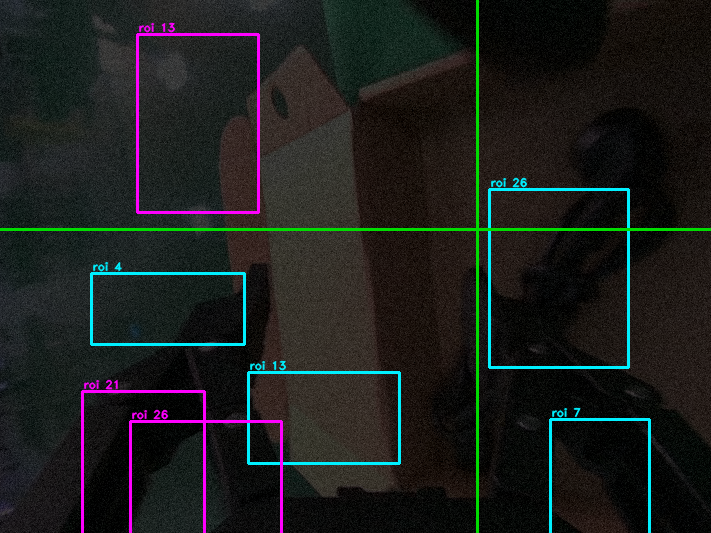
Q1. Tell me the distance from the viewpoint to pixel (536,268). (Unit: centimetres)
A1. 23.8cm

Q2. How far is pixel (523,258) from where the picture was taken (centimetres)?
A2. 26.6cm

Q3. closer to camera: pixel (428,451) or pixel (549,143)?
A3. pixel (549,143)

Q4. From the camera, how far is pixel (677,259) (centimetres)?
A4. 22.0cm

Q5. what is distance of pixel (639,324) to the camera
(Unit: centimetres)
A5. 23.4cm

